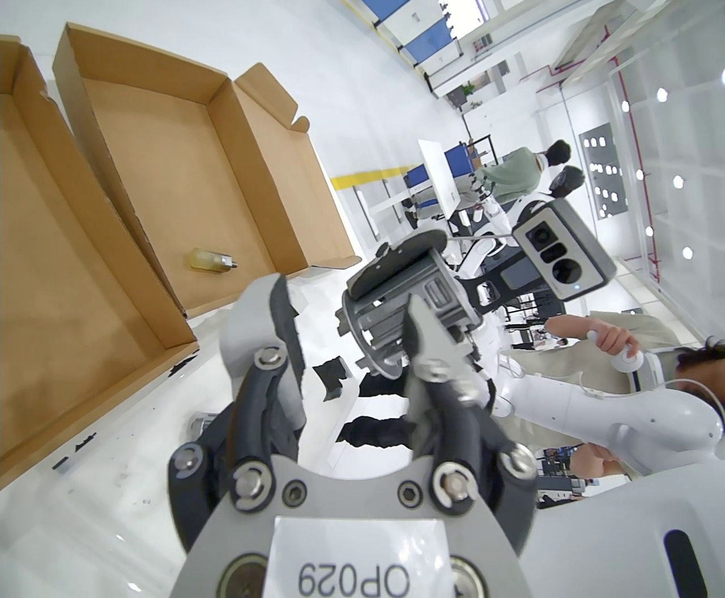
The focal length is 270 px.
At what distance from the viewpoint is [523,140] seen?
601.6cm

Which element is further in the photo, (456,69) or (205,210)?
(456,69)

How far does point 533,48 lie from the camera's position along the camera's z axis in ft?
16.74

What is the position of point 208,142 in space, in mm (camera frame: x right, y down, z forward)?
(-223, -254, 408)

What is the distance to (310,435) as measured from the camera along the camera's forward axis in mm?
437

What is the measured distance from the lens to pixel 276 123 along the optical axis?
0.53 metres

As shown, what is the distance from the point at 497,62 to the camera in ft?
16.55

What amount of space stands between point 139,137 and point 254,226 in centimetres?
18.2

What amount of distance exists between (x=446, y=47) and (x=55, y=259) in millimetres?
7169

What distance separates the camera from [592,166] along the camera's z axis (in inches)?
216.19

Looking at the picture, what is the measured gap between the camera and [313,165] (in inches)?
24.20

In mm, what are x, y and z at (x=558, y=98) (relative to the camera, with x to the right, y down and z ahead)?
(4483, -4514, 5470)

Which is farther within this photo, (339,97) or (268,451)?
(339,97)

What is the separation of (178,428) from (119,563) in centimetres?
12.3

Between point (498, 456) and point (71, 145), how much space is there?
367mm

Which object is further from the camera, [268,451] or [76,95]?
[76,95]

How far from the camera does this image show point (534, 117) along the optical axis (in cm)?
577.5

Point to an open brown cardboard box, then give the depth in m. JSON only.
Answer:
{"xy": [170, 129], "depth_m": 0.358}
